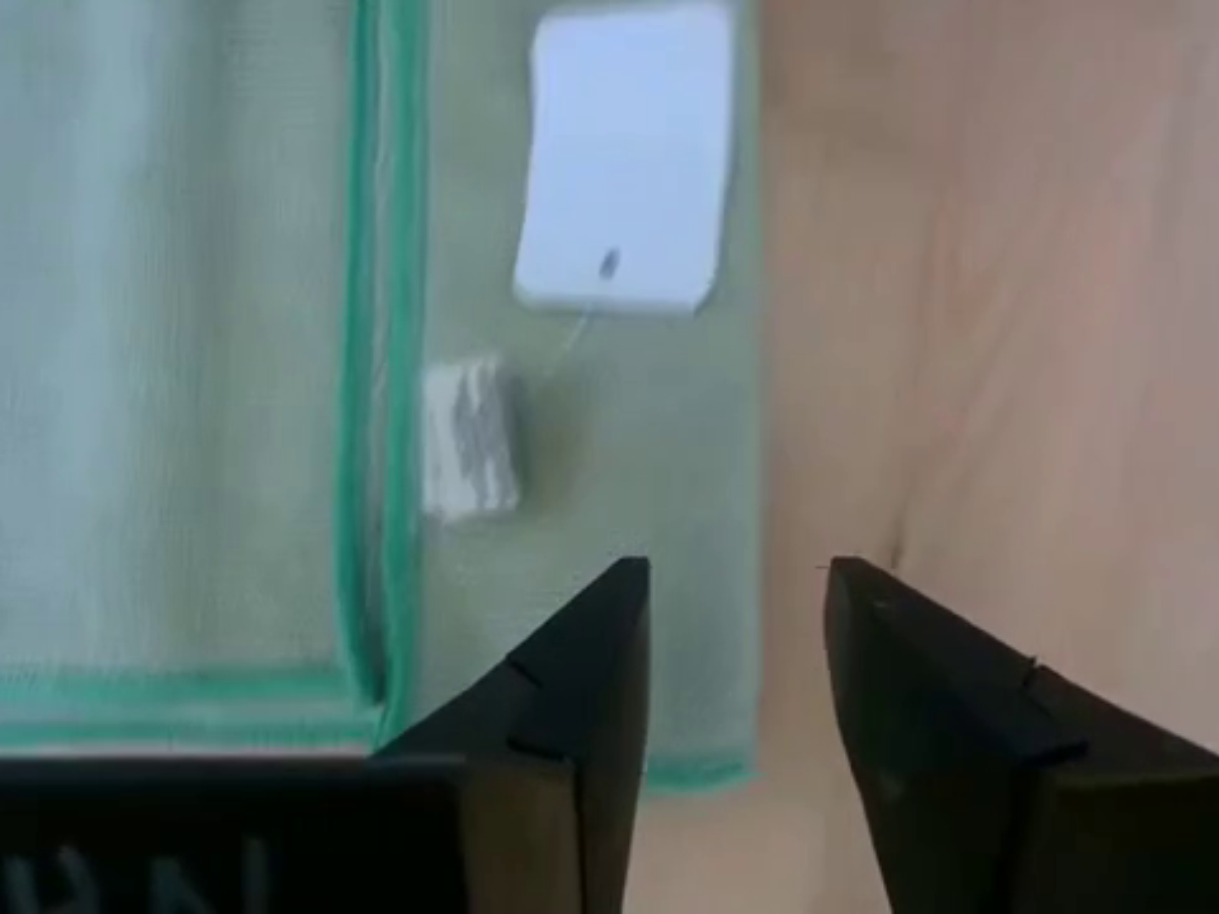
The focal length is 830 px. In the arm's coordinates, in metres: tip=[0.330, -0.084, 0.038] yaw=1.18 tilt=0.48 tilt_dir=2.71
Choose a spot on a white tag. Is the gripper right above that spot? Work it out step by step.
White tag: pixel (628, 156)
Where the gripper would land: (705, 597)
Gap right in the picture ≈ -0.014 m
Gap up in the picture ≈ 0.078 m
Picture right, in the arm's axes = (cos(yaw), sin(yaw)) = (cos(1.18), sin(1.18)) = (0.381, 0.925)
Picture up, in the arm's axes = (-sin(yaw), cos(yaw)) = (-0.925, 0.381)
Move = gap right · picture right + gap up · picture up = -0.014 · (0.381, 0.925) + 0.078 · (-0.925, 0.381) = (-0.077, 0.017) m
Target = tip + move = (0.330, -0.084) + (-0.077, 0.017) = (0.253, -0.067) m
Distance to move = √((-0.077)² + 0.017²) = 0.079 m
Lined up (within 0.02 m)? 0.079 ≥ 0.02, so no
